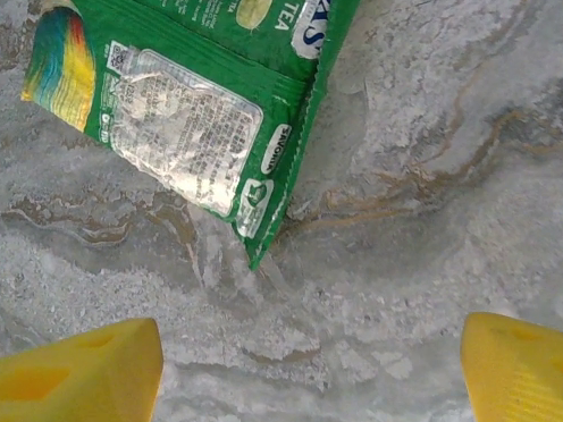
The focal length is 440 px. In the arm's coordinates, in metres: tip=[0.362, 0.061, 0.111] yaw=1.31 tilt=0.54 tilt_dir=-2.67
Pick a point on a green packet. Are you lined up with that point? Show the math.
Green packet: at (183, 47)
Spot straight below the gripper: (396, 244)
Offset right in the image ≈ -0.073 m
Offset up in the image ≈ 0.080 m
Image right, in the arm's axes = (cos(yaw), sin(yaw)) = (cos(1.31), sin(1.31)) = (0.258, 0.966)
Image up, in the arm's axes = (-sin(yaw), cos(yaw)) = (-0.966, 0.258)
Move = offset right × image right + offset up × image up = -0.073 × (0.258, 0.966) + 0.080 × (-0.966, 0.258) = (-0.096, -0.050) m
Target = tip + move = (0.362, 0.061) + (-0.096, -0.050) = (0.266, 0.011) m
Length of the move = √((-0.096)² + (-0.050)²) = 0.108 m
Lined up (within 0.02 m)? 0.108 ≥ 0.02, so no
